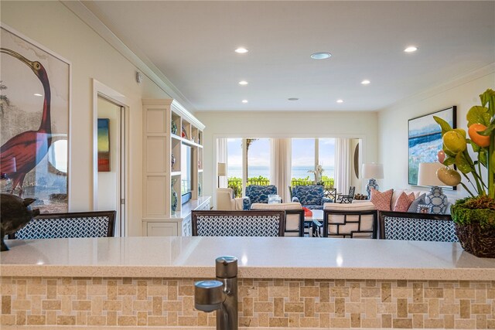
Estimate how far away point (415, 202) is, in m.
4.887
